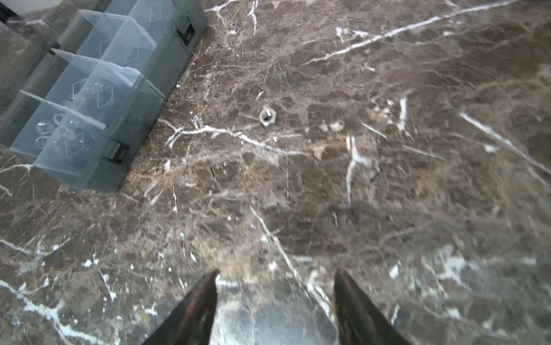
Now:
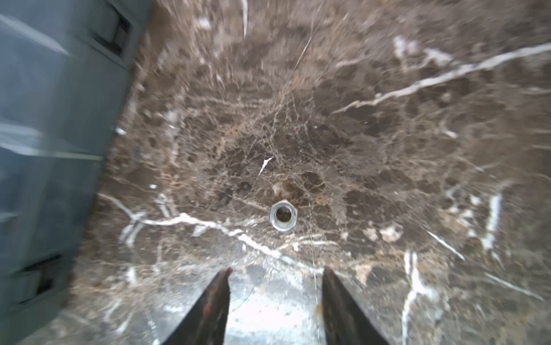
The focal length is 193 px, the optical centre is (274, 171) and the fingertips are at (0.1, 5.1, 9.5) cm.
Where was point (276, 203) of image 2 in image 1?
[263, 111]
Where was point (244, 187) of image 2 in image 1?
[245, 108]
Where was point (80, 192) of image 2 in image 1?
[149, 113]
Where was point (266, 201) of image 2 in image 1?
[258, 114]
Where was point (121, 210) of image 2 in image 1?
[169, 127]
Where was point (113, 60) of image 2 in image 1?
[183, 45]
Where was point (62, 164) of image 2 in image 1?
[144, 95]
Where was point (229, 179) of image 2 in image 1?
[237, 105]
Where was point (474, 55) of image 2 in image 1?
[381, 30]
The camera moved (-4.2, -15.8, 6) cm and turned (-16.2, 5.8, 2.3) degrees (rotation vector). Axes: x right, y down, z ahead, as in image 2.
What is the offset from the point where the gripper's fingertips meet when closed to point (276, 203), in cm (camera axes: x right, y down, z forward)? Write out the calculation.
In image 1: (263, 111)
Lens distortion: small
Without the rotation = (263, 111) rotated by (16.2, -5.8, -2.3) degrees = (236, 43)
Parallax in y = 43 − 203 = -160 px
Pixels from centre = 43 − 171 = -128 px
Depth = (focal length × move down − pixels from centre × move ahead) ÷ parallax = (193 × (-15.8) − (-128) × 6) ÷ (-160) = (-3049.4 − (-768)) ÷ (-160) = -2281.4 ÷ (-160) = 14.3 cm
Right of the camera ≈ 0.2 cm
Down from the camera ≈ 2.2 cm
Offset = (right, down, depth) − fingertips = (0.2, 2.2, 14.3) − (0.1, 5.1, 9.5) = (0.1, -2.9, 4.8) cm
Would the fingertips close on that exact spot? no
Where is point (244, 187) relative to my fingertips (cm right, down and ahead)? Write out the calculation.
In image 1: (245, 108)
Lens distortion: small
Without the rotation = (245, 108) rotated by (16.2, -5.8, -2.3) degrees = (214, 39)
Parallax in y = 39 − 187 = -148 px
Pixels from centre = 39 − 171 = -132 px
Depth = (focal length × move down − pixels from centre × move ahead) ÷ parallax = (193 × (-15.8) − (-132) × 6) ÷ (-148) = (-3049.4 − (-792)) ÷ (-148) = -2257.4 ÷ (-148) = 15.3 cm
Right of the camera = (x − centre x) × depth ÷ focal length = (244 − 274) × 15.3 ÷ 193 = -2.4 cm
Down from the camera = (y − centre y) × depth ÷ focal length = (187 − 171) × 15.3 ÷ 193 = 1.3 cm
Offset = (right, down, depth) − fingertips = (-2.4, 1.3, 15.3) − (0.1, 5.1, 9.5) = (-2.5, -3.8, 5.8) cm
Would the fingertips close on that exact spot? no
